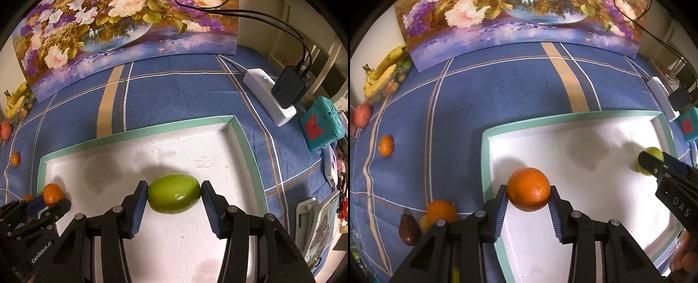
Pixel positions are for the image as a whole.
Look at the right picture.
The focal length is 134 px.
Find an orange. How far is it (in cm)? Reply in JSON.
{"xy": [528, 189], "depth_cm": 9.2}
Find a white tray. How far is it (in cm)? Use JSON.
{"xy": [486, 156], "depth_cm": 11.8}
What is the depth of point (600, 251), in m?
0.109
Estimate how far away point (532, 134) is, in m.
0.143
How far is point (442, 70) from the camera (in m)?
0.187
